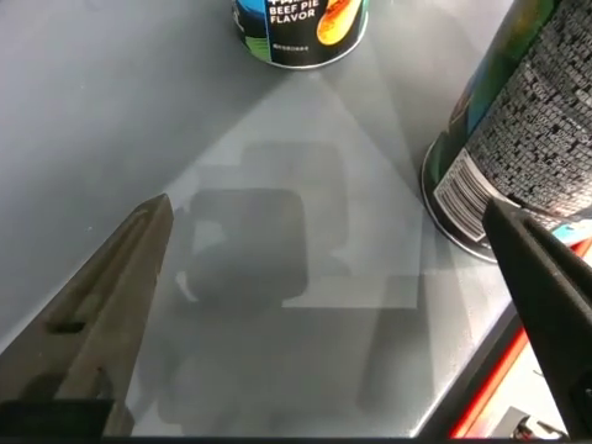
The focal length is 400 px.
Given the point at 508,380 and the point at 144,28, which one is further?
the point at 144,28

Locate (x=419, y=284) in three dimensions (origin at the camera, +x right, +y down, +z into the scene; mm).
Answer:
(49, 25, 159)

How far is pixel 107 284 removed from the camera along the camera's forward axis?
8.4cm

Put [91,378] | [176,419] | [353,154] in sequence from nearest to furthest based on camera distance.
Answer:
[91,378] < [176,419] < [353,154]

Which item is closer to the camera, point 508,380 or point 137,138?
point 508,380

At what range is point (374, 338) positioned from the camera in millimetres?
152

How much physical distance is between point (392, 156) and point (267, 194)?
5.8 centimetres

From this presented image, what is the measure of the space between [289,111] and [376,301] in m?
0.095

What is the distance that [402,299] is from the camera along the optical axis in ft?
0.517

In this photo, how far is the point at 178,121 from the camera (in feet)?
0.613

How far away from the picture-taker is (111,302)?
81 mm

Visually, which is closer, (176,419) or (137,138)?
(176,419)

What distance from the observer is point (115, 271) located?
0.287 ft

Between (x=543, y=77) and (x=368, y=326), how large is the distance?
10.1 centimetres

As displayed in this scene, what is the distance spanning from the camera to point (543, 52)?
0.281ft

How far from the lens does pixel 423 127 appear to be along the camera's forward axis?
0.184 m

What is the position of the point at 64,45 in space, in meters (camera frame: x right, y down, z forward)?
(-0.116, -0.089, 0.201)

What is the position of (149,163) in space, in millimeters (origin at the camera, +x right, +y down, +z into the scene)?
(-66, -26, 179)

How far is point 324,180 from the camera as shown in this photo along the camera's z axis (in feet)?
0.576

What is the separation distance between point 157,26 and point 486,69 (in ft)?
0.546

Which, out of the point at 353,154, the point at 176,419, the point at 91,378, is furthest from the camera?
the point at 353,154

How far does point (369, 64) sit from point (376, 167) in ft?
0.181

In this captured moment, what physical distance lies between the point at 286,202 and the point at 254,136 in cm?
3.6
